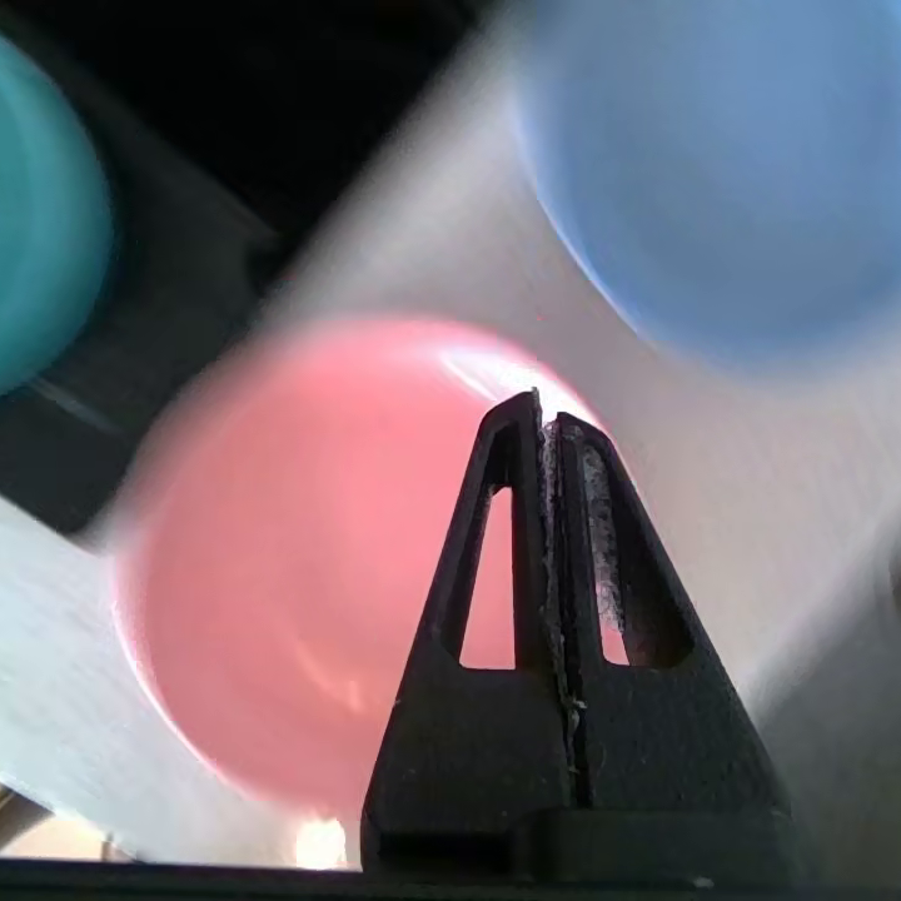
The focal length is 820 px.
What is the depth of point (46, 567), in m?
0.339
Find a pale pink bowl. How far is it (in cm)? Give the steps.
Pixel: (298, 473)
Edge pixels: (186, 741), (432, 322)
Size in pixels = sqrt((432 - 186)^2 + (741 - 322)^2) = 486 px
True size ≈ 20.1 cm
Distance from the camera = focal length * true size / size in pixels = 820 * 20.1 / 486 = 33.9 cm
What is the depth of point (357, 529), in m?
0.336
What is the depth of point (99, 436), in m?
0.320
